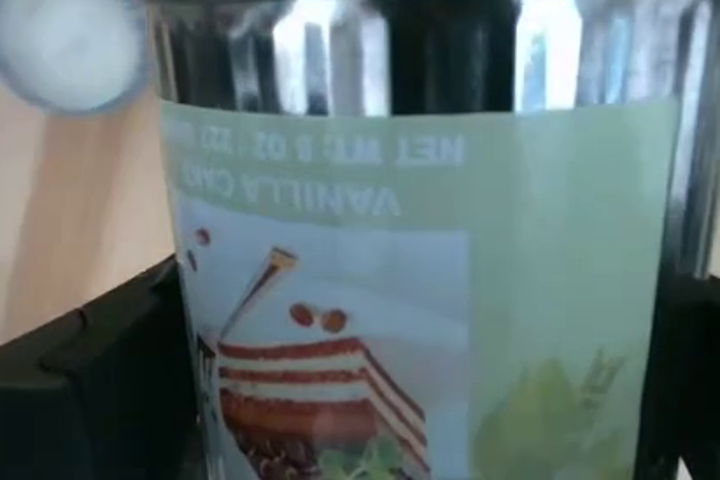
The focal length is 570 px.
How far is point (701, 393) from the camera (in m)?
0.080
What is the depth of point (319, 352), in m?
0.064
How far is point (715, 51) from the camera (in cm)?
6.4
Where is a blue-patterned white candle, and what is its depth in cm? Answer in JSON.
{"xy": [63, 11], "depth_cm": 22.1}
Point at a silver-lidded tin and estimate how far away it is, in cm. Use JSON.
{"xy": [503, 93], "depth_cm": 5.5}
